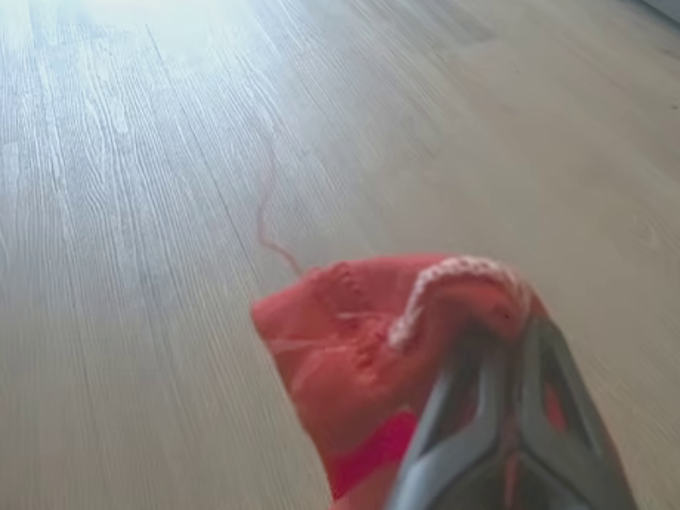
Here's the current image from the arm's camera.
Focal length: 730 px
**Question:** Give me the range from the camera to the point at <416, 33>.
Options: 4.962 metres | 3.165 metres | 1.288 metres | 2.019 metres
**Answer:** 1.288 metres

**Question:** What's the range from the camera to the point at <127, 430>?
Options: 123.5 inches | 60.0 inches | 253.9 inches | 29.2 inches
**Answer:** 29.2 inches

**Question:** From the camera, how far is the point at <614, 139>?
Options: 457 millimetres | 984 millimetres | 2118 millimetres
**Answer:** 984 millimetres

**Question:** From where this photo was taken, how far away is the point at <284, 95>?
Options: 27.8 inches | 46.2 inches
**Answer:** 46.2 inches

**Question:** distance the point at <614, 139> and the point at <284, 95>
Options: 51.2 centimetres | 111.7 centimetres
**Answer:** 51.2 centimetres

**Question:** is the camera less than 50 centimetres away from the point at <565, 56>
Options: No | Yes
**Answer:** No

